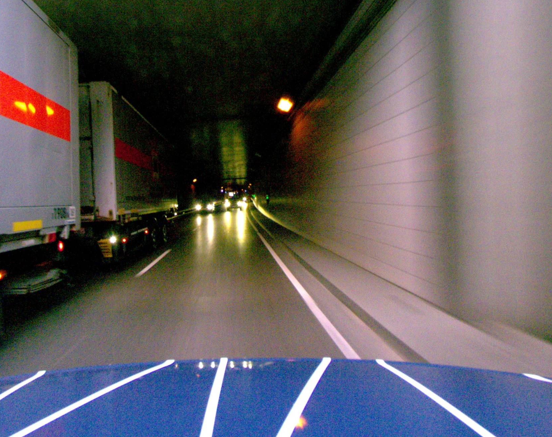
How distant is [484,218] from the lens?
316 cm

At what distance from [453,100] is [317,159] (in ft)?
15.9

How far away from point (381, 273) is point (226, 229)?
38.0 feet

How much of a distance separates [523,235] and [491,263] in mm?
414

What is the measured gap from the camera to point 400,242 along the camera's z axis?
461cm

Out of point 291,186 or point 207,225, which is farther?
point 207,225

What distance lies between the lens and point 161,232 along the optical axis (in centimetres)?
1010

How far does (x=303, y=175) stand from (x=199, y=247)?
13.8ft

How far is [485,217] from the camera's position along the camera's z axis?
3.14 m

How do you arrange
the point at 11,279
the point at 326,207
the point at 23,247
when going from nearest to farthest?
the point at 23,247 → the point at 11,279 → the point at 326,207

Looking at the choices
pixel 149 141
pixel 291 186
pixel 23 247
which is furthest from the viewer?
pixel 291 186

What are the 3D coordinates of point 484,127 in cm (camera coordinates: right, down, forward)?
(179, -81, 303)

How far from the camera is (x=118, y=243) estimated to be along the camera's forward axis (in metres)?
6.24

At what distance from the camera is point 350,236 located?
636 centimetres

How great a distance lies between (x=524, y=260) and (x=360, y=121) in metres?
3.34

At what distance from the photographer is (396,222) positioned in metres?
4.68

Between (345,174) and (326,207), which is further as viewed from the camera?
(326,207)

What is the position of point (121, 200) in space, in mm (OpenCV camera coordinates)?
(-3275, -370, 5922)

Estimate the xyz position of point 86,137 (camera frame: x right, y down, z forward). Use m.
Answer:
(-3.74, -1.59, 5.39)

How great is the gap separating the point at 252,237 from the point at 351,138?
723 centimetres

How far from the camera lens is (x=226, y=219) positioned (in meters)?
22.8

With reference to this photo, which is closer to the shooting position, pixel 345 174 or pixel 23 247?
pixel 23 247

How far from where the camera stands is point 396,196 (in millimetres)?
4580
